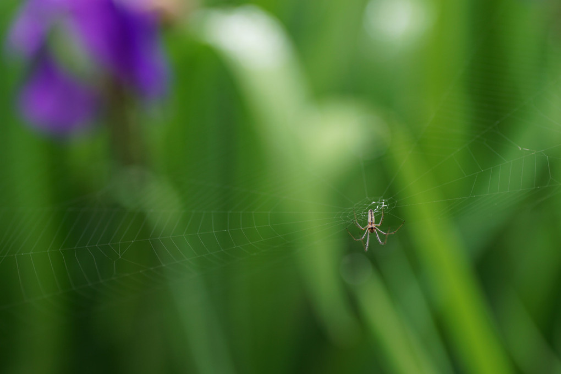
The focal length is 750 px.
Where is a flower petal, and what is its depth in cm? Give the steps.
Position in the image: (56, 99)
Endpoints: (27, 81), (89, 120)
Apparent size = √((89 − 27)² + (120 − 81)²) = 73 px
Real size ≈ 3.2 cm
Distance = focal length × real size ÷ apparent size = 750 × 3.2 ÷ 73 = 32.9 cm
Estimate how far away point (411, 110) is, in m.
0.342
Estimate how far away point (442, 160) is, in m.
0.330
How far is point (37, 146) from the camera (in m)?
0.340
